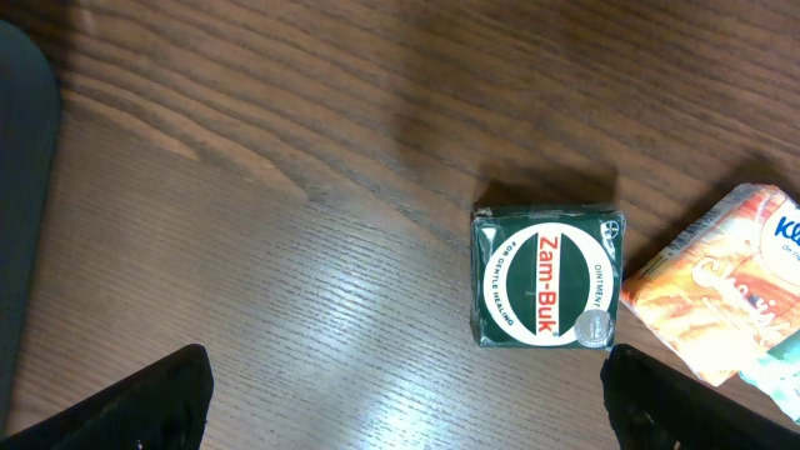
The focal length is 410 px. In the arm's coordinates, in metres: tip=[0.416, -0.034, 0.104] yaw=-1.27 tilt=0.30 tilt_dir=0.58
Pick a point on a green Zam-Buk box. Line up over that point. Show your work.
Green Zam-Buk box: pixel (545, 249)
Where the gripper would land: (420, 256)
Gap right in the image ≈ 0.055 m
Gap up in the image ≈ 0.011 m
Image right, in the arm's axes = (cos(yaw), sin(yaw)) = (cos(-1.27), sin(-1.27)) = (0.296, -0.955)
Image up, in the arm's axes = (-sin(yaw), cos(yaw)) = (0.955, 0.296)
Move = gap right × image right + gap up × image up = 0.055 × (0.296, -0.955) + 0.011 × (0.955, 0.296) = (0.027, -0.049) m
Goal = tip + move = (0.416, -0.034) + (0.027, -0.049) = (0.443, -0.083) m
Length of the move = √(0.027² + (-0.049)²) = 0.056 m
Lined up before the move (within 0.02 m)? 0.056 ≥ 0.02, so no
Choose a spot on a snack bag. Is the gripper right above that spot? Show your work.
Snack bag: pixel (713, 294)
Where the gripper would land: (420, 256)
Gap right in the image ≈ 0.123 m
Gap up in the image ≈ -0.006 m
Image right, in the arm's axes = (cos(yaw), sin(yaw)) = (cos(-1.27), sin(-1.27)) = (0.296, -0.955)
Image up, in the arm's axes = (-sin(yaw), cos(yaw)) = (0.955, 0.296)
Move = gap right × image right + gap up × image up = 0.123 × (0.296, -0.955) + (-0.006) × (0.955, 0.296) = (0.031, -0.119) m
Goal = tip + move = (0.416, -0.034) + (0.031, -0.119) = (0.447, -0.153) m
Length of the move = √(0.031² + (-0.119)²) = 0.123 m
Lined up (within 0.02 m)? 0.123 ≥ 0.02, so no
